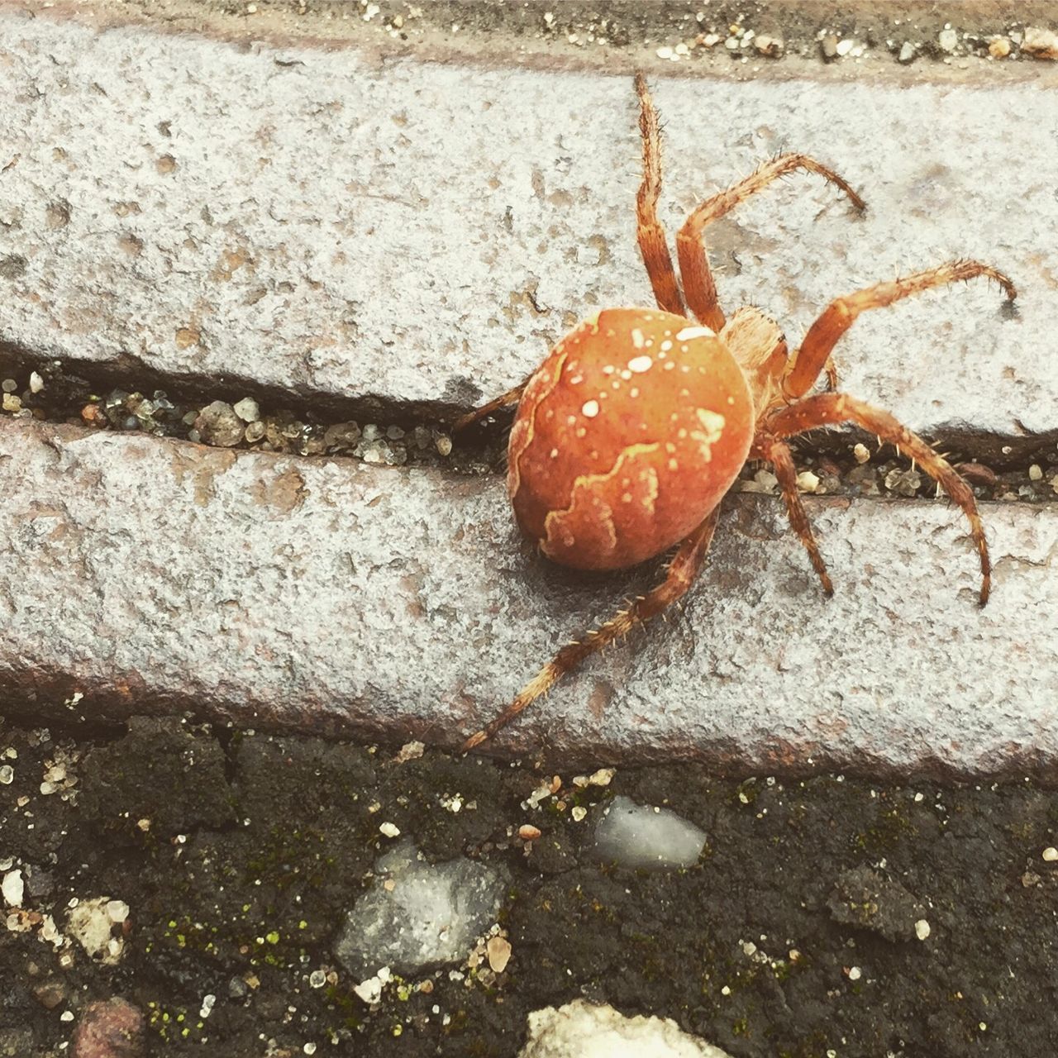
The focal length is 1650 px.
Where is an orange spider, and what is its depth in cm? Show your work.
Pixel: (684, 412)
Edge pixels: (468, 746), (860, 201)
Span in the image = √((860 − 468)² + (746 − 201)²) = 671 px
Real span ≈ 3.5 cm
Depth = focal length × real span / span in the image = 1650 × 3.5 / 671 = 8.6 cm
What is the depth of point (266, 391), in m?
0.096
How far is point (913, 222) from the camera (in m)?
0.098
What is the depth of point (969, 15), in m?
0.102
